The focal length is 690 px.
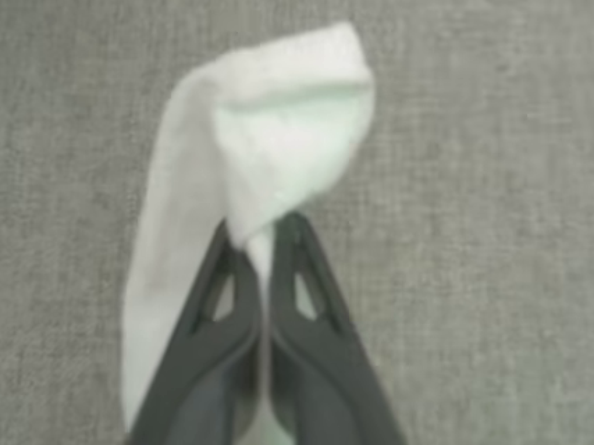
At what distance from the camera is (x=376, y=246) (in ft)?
0.457

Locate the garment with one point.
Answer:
(262, 116)

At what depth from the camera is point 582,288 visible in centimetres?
14.4

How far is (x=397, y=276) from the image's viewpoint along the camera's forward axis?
0.139 metres

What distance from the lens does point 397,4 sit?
0.487 ft

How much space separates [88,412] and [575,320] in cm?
9.9

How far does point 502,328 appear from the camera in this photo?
0.460ft

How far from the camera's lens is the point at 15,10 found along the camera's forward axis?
0.462 feet

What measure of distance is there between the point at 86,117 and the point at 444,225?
0.077 metres

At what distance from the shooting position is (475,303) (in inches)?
5.52

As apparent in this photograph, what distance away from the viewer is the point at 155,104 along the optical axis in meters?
0.140

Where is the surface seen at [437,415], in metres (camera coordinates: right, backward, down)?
(0.027, -0.136, 0.037)

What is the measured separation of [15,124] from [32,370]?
5.0cm

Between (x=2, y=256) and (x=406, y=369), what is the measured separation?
3.28 inches

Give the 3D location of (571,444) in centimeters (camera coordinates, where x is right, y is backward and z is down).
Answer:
(5.4, -13.9, 4.4)
